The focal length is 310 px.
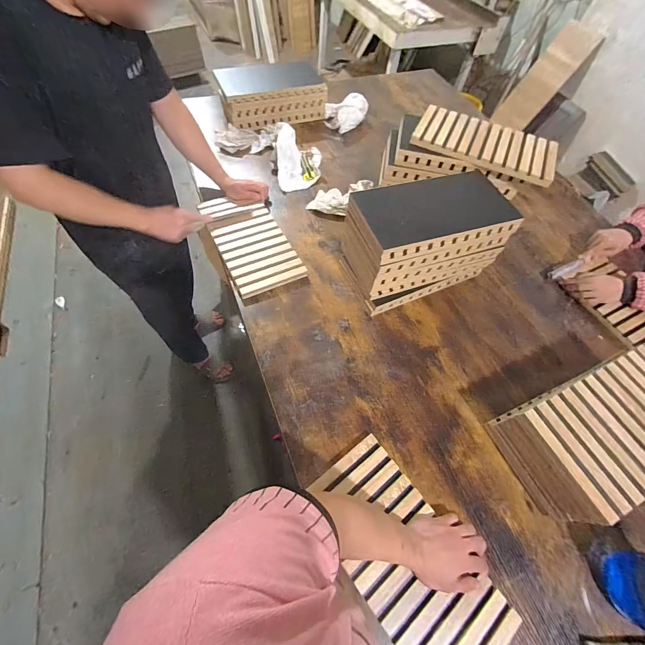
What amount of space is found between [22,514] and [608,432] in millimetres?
1805

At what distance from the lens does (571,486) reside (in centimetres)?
51.7

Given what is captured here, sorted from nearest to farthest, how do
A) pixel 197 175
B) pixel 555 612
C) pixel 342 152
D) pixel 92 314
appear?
1. pixel 555 612
2. pixel 197 175
3. pixel 342 152
4. pixel 92 314

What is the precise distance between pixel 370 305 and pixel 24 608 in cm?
156.3

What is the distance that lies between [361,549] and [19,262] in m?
2.034

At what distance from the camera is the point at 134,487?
1.372 metres

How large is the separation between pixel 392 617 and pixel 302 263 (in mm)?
745

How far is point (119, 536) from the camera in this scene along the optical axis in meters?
1.287

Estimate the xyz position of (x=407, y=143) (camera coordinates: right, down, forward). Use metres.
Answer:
(0.227, -0.480, 0.843)

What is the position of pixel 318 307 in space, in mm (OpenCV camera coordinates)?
(-9, -38, 808)

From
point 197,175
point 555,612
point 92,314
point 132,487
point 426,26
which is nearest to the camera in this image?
point 555,612

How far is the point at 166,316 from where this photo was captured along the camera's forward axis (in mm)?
1315

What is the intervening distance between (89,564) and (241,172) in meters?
1.588

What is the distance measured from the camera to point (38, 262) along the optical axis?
1.713 meters

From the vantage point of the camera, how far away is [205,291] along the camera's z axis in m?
1.725

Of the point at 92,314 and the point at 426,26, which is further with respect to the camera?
the point at 426,26

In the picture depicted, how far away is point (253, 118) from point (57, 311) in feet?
5.026

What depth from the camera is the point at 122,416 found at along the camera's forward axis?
1514mm

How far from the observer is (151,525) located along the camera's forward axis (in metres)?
1.319

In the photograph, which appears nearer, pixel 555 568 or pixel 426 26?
pixel 555 568

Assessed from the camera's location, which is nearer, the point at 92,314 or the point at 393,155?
the point at 393,155

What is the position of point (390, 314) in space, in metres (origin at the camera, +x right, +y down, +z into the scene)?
(0.178, -0.021, 0.817)

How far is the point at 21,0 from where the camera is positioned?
537mm
